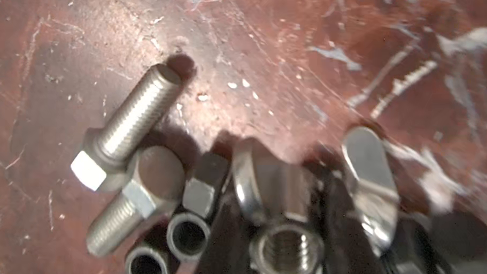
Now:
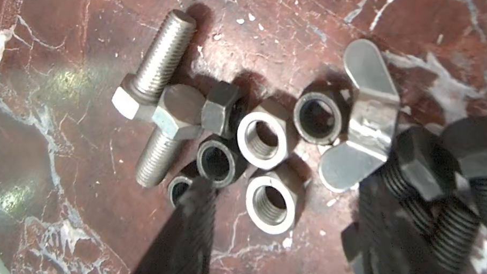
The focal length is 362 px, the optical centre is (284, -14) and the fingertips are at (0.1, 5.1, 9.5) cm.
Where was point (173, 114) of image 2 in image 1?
[148, 187]
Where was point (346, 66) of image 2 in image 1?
[344, 150]
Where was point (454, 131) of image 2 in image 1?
[443, 230]
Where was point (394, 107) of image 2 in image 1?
[392, 204]
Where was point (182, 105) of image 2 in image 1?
[158, 175]
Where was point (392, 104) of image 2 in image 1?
[391, 201]
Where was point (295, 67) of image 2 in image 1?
[288, 142]
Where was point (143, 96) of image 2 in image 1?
[109, 161]
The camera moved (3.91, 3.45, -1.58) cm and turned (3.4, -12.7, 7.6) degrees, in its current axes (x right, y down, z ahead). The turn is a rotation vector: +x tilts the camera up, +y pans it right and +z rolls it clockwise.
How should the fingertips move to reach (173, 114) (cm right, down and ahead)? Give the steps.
Same point in image 1: (148, 187)
Lens distortion: small
Without the rotation = (148, 187) rotated by (-3.4, 12.7, -7.6) degrees = (259, 216)
Parallax in y = 216 - 114 = 102 px
Pixels from centre = 216 - (-14) = 230 px
Depth = (focal length · move down - pixels from centre · move ahead) / parallax = (362 · 3.45 - 230 · (-1.58)) / 102 = (1248.9 - (-363.4)) / 102 = 1612.3 / 102 = 15.8 cm
Right of the camera ≈ -4.8 cm
Down from the camera ≈ 5.2 cm
From the fingertips = (right, down, depth) - fingertips = (-4.8, 5.2, 15.8) - (0.1, 5.1, 9.5) = (-4.9, 0.1, 6.3) cm
Between the fingers? no
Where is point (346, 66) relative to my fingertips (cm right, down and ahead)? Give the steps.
Same point in image 1: (344, 150)
Lens distortion: small
Without the rotation = (344, 150) rotated by (-3.4, 12.7, -7.6) degrees = (460, 174)
Parallax in x = 460 - 346 = 114 px
Pixels from centre = 460 - 284 = 176 px
Depth = (focal length · move right - pixels from centre · move ahead) / parallax = (362 · 3.91 - 176 · (-1.58)) / 114 = (1415.42 - (-278.08)) / 114 = 1693.5 / 114 = 14.9 cm
Right of the camera ≈ 2.6 cm
Down from the camera ≈ 3.1 cm
From the fingertips = (right, down, depth) - fingertips = (2.6, 3.1, 14.9) - (0.1, 5.1, 9.5) = (2.5, -2.0, 5.4) cm
Between the fingers? no
